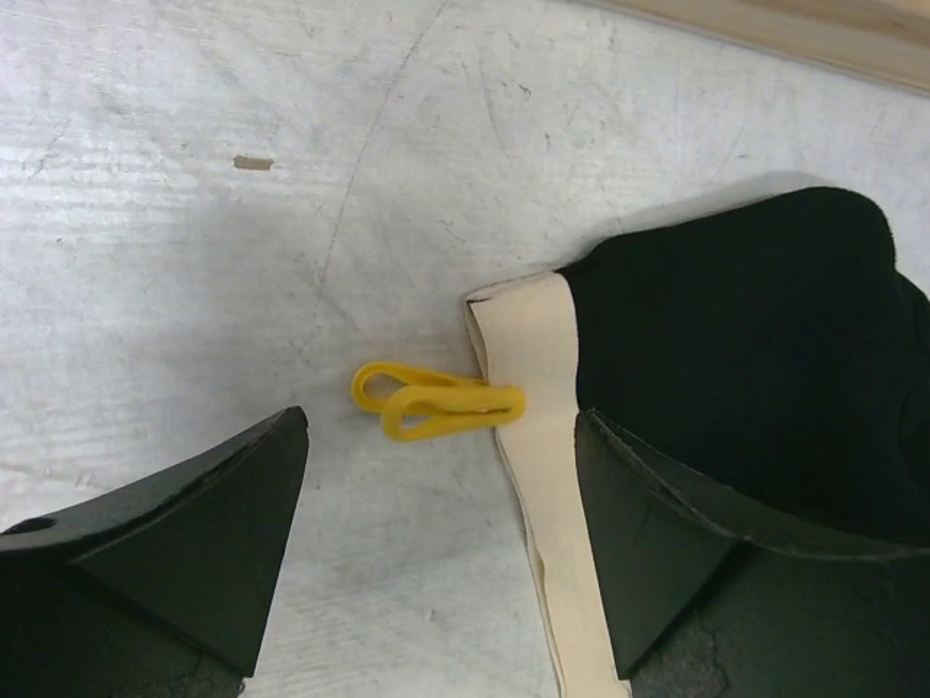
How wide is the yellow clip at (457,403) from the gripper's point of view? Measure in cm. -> Around 2.2 centimeters
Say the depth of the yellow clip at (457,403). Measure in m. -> Around 0.184 meters
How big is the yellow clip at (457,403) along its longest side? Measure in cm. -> Around 5.5 centimeters
